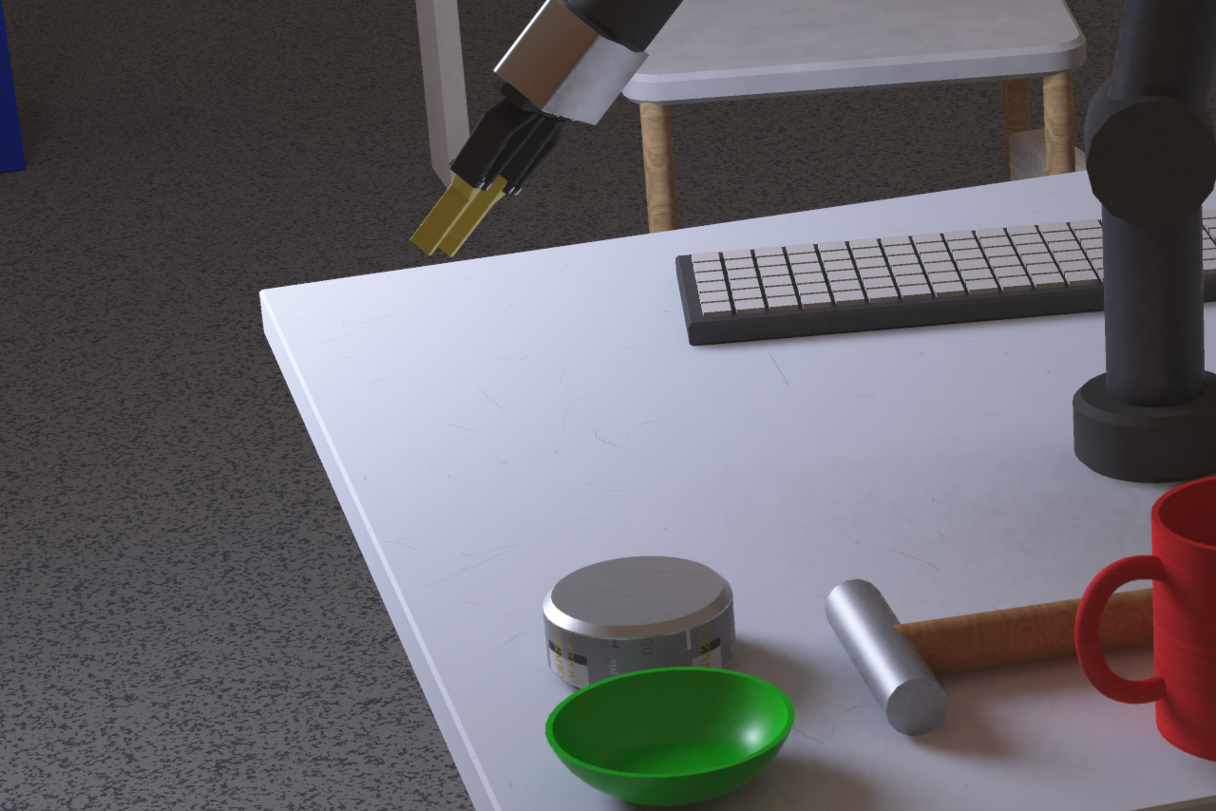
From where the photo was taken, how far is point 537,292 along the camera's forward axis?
2013 mm

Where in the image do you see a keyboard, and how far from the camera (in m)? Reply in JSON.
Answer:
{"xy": [902, 281], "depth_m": 1.927}

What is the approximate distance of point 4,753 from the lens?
2.93 metres

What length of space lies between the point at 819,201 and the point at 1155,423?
264.8 centimetres

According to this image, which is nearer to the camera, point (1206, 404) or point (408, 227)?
point (1206, 404)

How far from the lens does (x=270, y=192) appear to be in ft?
14.81

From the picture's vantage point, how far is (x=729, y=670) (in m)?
1.43

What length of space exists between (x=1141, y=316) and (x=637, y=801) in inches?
16.93

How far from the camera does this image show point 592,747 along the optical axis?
1.41 metres

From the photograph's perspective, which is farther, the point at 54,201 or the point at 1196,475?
the point at 54,201

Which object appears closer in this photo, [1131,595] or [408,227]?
[1131,595]

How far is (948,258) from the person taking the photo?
195.9cm

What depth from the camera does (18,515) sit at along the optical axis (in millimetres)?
3467

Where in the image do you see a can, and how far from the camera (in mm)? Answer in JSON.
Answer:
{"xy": [637, 618], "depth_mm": 1466}

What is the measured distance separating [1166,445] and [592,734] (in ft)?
1.26

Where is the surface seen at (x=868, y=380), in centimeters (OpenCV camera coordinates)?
(14.2, -1.4, 182.7)

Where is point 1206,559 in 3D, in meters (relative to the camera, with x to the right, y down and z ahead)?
(0.240, 0.062, 1.342)

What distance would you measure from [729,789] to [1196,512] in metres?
0.23

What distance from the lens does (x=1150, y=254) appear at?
5.347ft
